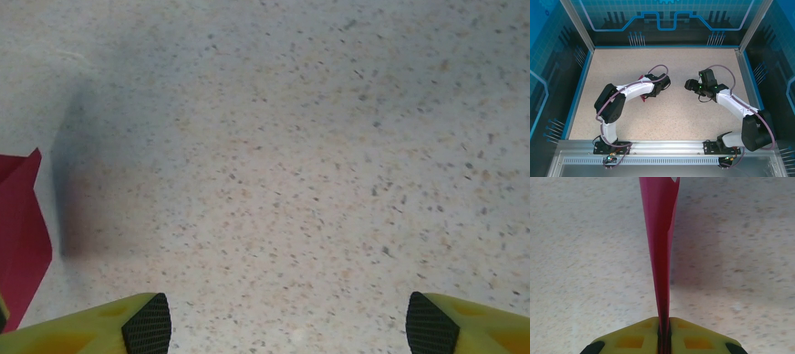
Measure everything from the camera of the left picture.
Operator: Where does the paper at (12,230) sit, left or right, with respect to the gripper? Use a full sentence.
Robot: Relative to the gripper, the paper at (12,230) is on the left.
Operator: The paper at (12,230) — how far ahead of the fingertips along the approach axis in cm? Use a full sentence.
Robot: The along-axis distance from the fingertips to the paper at (12,230) works out to 16.6 cm.
